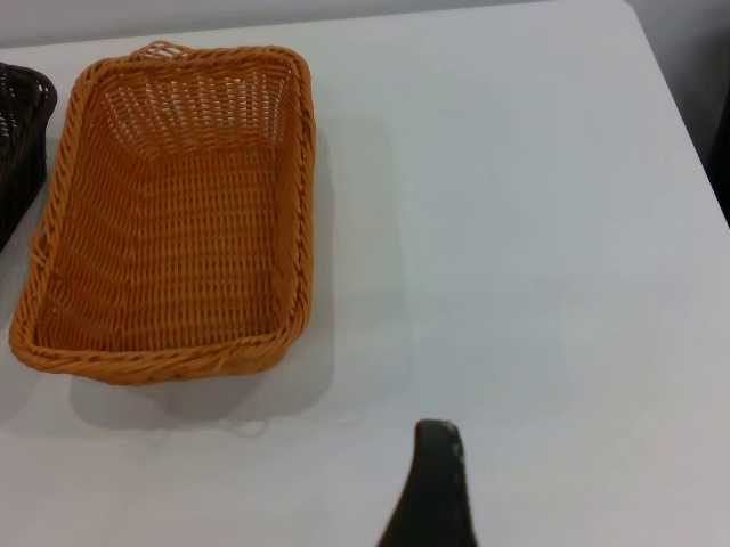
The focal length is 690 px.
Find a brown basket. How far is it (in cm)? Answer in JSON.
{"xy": [171, 245], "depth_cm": 59.9}
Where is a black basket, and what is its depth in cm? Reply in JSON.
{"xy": [26, 90], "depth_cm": 62.2}
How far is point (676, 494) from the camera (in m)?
0.459
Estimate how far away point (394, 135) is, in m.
0.661
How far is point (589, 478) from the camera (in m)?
0.469
